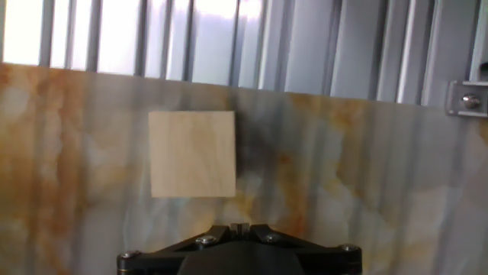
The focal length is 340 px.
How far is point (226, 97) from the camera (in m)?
0.294
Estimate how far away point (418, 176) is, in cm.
30.0
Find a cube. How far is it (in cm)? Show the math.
Pixel: (193, 155)
Edge pixels: (149, 154), (235, 154)
Size in the image = 235 - 149 = 86 px
Real size ≈ 6.0 cm
Distance = focal length * real size / size in the image = 340 * 6.0 / 86 = 23.7 cm
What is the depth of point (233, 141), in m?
0.239
